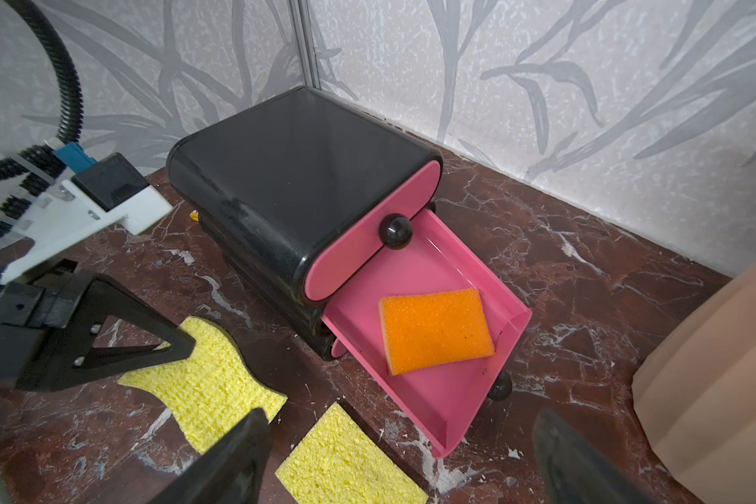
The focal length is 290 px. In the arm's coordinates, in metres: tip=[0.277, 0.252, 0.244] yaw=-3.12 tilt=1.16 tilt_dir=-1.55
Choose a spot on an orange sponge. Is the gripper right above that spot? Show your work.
Orange sponge: pixel (435, 324)
Spot straight below the gripper: (398, 480)
Error right in the image ≈ 0.038 m
Error up in the image ≈ 0.120 m
Image right, in the arm's axes = (cos(yaw), sin(yaw)) = (cos(-3.12), sin(-3.12)) = (-1.000, -0.022)
Image up, in the arm's axes = (-sin(yaw), cos(yaw)) = (0.022, -1.000)
Move = error right · image right + error up · image up = 0.038 · (-1.000, -0.022) + 0.120 · (0.022, -1.000) = (-0.035, -0.121) m
Goal = tip + move = (0.277, 0.252) + (-0.035, -0.121) = (0.242, 0.131) m
Length of the move = √((-0.035)² + (-0.121)²) = 0.126 m
Lined up (within 0.02 m)? 0.126 ≥ 0.02, so no
